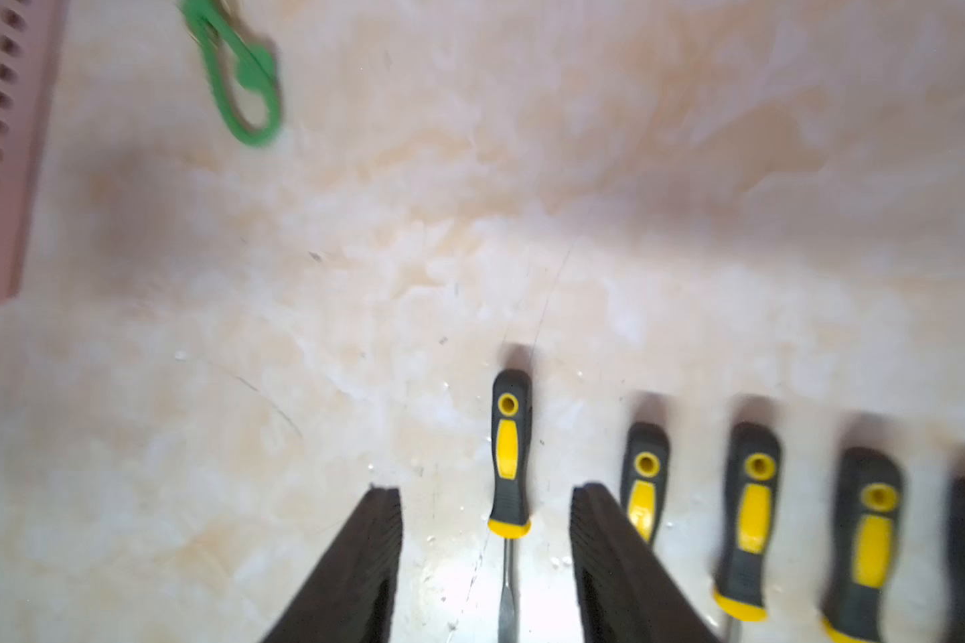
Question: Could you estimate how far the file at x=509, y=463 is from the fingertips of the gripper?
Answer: around 8.7 centimetres

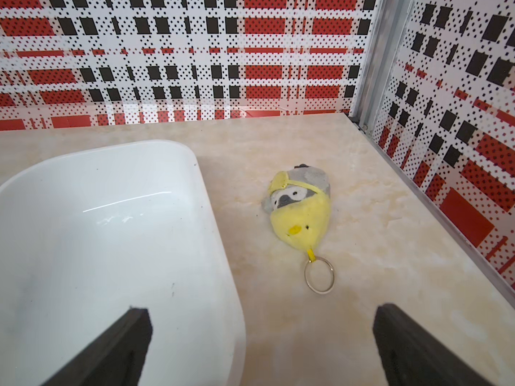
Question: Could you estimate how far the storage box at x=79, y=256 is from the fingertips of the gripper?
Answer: around 22.5 centimetres

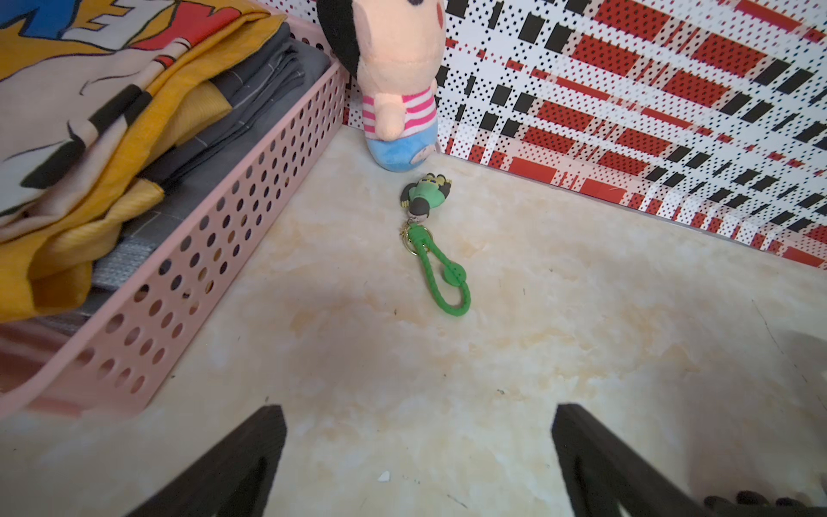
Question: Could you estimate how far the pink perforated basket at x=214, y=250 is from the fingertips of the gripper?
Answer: around 16.2 centimetres

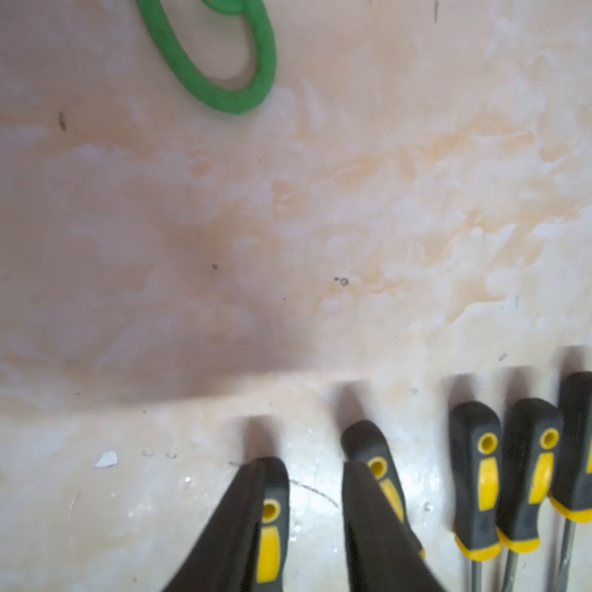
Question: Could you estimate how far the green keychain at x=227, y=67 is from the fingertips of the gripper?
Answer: around 12.0 centimetres

